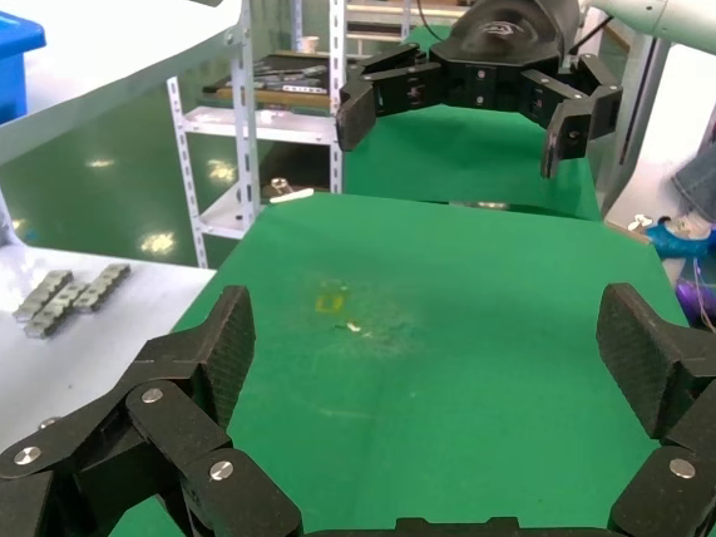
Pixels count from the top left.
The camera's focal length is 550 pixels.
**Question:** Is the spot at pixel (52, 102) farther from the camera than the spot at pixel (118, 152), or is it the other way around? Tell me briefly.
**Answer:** I think the spot at pixel (118, 152).

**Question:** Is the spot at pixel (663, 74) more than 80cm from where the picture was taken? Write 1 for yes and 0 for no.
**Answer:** 1

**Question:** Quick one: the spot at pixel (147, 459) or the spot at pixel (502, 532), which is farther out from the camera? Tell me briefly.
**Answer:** The spot at pixel (147, 459) is the farther one.

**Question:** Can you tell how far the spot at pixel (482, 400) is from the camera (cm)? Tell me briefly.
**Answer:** Roughly 54.3cm.

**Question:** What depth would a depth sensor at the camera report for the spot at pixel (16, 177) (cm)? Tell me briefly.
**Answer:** Depth: 270.0cm.

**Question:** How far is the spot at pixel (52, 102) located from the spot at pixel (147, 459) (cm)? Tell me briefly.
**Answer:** Roughly 37.7cm.

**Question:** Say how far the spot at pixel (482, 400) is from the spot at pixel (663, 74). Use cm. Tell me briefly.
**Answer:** Best guess: 164.7cm.

